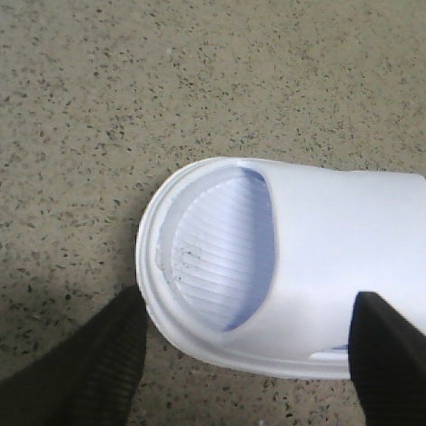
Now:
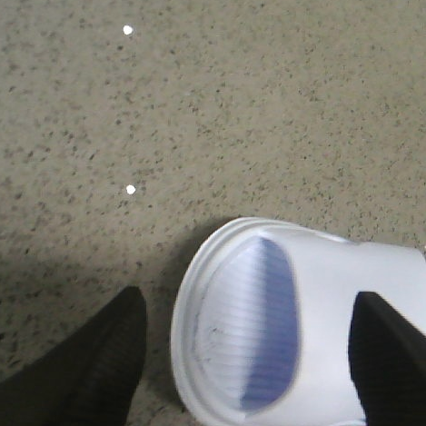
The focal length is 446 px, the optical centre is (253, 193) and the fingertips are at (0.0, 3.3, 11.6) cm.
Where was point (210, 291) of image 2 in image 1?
[181, 213]
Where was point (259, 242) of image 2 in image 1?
[242, 175]
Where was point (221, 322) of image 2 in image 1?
[196, 247]
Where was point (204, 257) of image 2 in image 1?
[174, 181]
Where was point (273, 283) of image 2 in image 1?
[258, 215]
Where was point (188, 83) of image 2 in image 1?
[168, 41]
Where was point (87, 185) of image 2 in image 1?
[63, 128]
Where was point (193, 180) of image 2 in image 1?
[174, 127]
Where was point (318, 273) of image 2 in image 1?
[297, 193]
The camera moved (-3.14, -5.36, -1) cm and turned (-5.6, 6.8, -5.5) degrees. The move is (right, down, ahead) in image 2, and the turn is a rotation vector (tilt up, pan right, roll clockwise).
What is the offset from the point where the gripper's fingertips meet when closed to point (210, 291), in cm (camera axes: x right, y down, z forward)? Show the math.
Match in image 1: (181, 213)
Lens distortion: small
With the camera's turn undone = (181, 213) rotated by (5.6, -6.8, 5.5) degrees = (126, 160)
Disparity in y = 160 - 291 = -131 px
Pixels from centre = 160 - 193 = -33 px
Depth = (focal length * move down - pixels from centre * move ahead) / disparity = (446 * (-5.36) - (-33) * (-1)) / (-131) = (-2390.56 - 33) / (-131) = -2423.56 / (-131) = 18.5 cm
Right of the camera = (x - centre x) * depth / focal length = (210 - 253) * 18.5 / 446 = -1.8 cm
Down from the camera = (y - centre y) * depth / focal length = (291 - 193) * 18.5 / 446 = 4.1 cm
From the fingertips = (right, down, depth) - fingertips = (-1.8, 4.1, 18.5) - (0.0, 3.3, 11.6) = (-1.8, 0.8, 6.9) cm
Between the fingers? no
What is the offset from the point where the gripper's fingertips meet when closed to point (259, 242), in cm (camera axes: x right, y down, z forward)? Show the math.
Match in image 1: (242, 175)
Lens distortion: small
With the camera's turn undone = (242, 175) rotated by (5.6, -6.8, 5.5) degrees = (192, 127)
Disparity in y = 127 - 242 = -115 px
Pixels from centre = 127 - 193 = -66 px
Depth = (focal length * move down - pixels from centre * move ahead) / disparity = (446 * (-5.36) - (-66) * (-1)) / (-115) = (-2390.56 - 66) / (-115) = -2456.56 / (-115) = 21.4 cm
Right of the camera = (x - centre x) * depth / focal length = (259 - 253) * 21.4 / 446 = 0.3 cm
Down from the camera = (y - centre y) * depth / focal length = (242 - 193) * 21.4 / 446 = 2.4 cm
From the fingertips = (right, down, depth) - fingertips = (0.3, 2.4, 21.4) - (0.0, 3.3, 11.6) = (0.3, -0.9, 9.8) cm
Between the fingers? no
